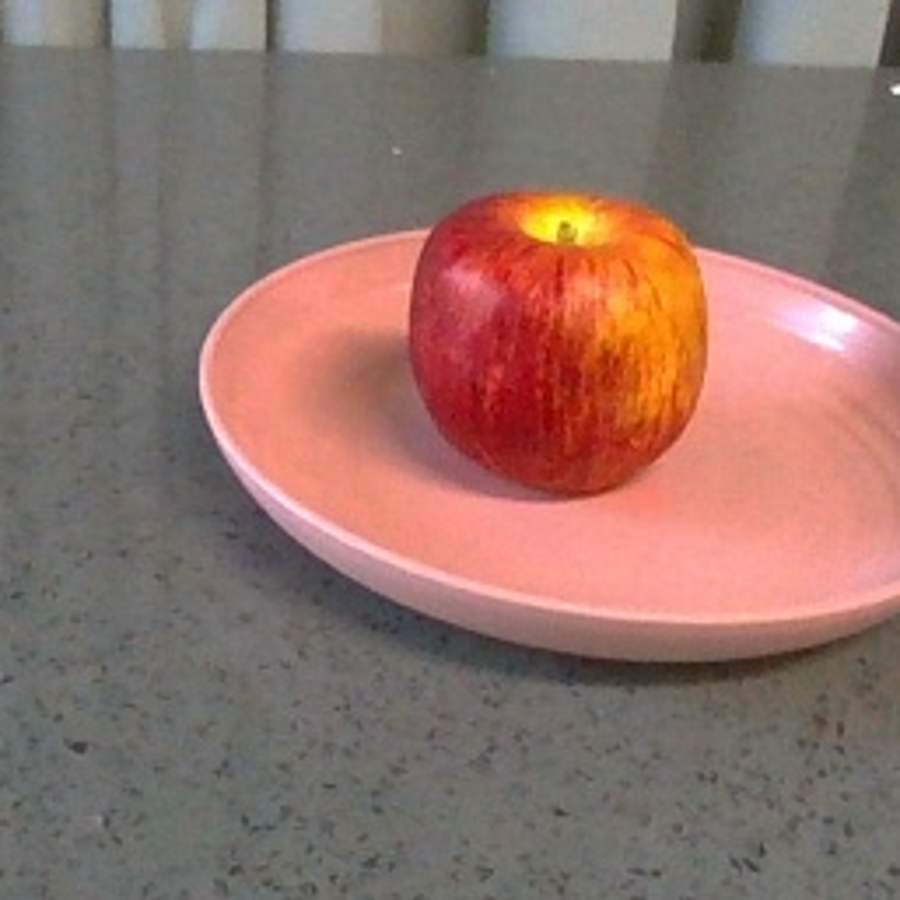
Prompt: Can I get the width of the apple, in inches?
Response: 2.7 inches

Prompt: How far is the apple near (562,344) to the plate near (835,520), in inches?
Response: 3.3 inches

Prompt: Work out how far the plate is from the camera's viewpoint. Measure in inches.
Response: 13.1 inches

